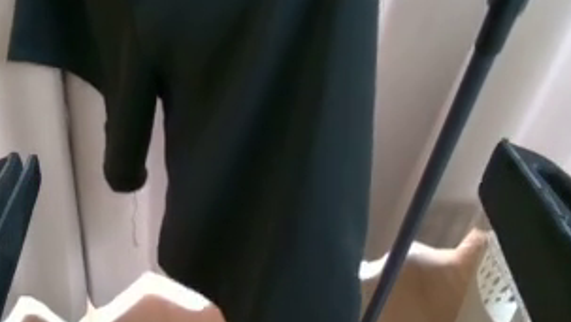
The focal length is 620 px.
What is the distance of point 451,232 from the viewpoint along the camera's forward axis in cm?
138.5

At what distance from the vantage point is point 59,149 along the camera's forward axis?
0.89 meters

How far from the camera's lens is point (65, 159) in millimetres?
906

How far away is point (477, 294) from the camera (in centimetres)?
106.0

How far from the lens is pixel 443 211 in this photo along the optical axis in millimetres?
1335

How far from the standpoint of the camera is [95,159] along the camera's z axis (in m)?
0.94

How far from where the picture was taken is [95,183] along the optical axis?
0.97 meters

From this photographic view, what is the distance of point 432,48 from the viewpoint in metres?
1.03

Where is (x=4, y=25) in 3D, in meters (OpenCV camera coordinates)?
(-0.365, -0.178, 0.774)

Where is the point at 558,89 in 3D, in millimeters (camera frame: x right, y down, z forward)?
(475, -124, 1150)

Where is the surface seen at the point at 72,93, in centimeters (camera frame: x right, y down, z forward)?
(-30.1, -9.6, 84.6)

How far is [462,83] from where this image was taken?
0.69 meters
